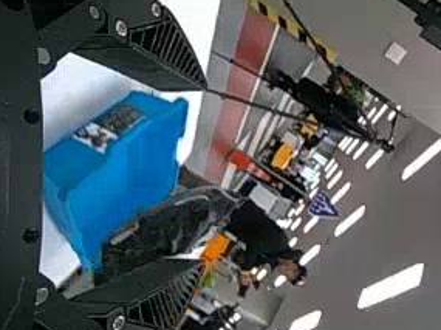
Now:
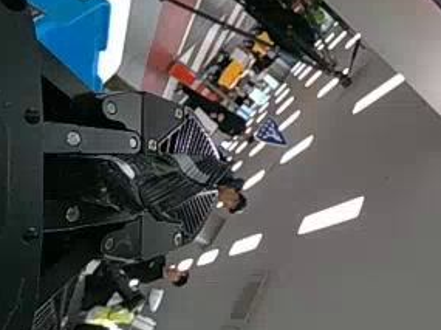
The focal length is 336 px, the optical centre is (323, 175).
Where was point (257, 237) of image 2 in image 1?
[316, 315]
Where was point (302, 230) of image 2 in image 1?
[362, 303]
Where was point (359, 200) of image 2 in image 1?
[419, 267]
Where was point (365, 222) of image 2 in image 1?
[429, 290]
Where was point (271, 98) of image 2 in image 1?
[321, 174]
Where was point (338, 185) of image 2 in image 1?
[395, 253]
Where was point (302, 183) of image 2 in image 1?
[358, 254]
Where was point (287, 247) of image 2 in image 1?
[347, 324]
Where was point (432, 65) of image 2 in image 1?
out of view
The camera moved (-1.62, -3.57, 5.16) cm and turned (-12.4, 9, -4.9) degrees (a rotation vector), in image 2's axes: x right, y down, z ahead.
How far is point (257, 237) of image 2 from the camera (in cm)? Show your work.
Match in image 1: (316, 315)
Lens distortion: small
Without the rotation = (316, 315) rotated by (12.4, -9, 4.9) degrees = (256, 234)
Shift in y = 234 - 237 = -3 px, too small to triangulate
Depth ≈ 537.3 cm
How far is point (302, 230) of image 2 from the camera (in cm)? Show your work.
Match in image 1: (362, 303)
Lens distortion: small
Without the rotation = (362, 303) rotated by (12.4, -9, 4.9) degrees = (301, 225)
Shift in y = 225 - 230 = -5 px, too small to triangulate
Depth ≈ 431.5 cm
